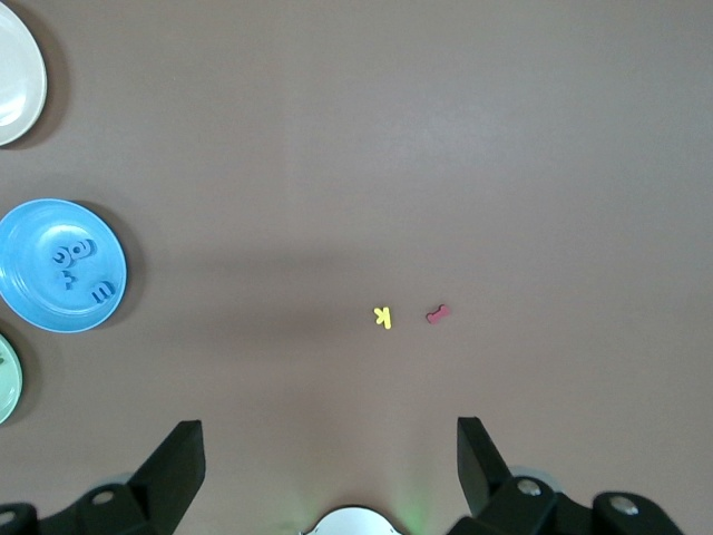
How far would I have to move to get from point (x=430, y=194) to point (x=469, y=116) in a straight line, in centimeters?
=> About 11.8 centimeters.
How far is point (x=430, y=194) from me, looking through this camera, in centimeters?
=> About 61.3 centimeters.
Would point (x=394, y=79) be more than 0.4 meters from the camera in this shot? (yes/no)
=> Yes.
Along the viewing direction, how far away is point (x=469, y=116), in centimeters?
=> About 59.1 centimeters.
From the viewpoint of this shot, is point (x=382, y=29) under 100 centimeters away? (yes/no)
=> Yes.
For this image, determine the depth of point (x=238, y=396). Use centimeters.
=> About 68.1 centimeters.
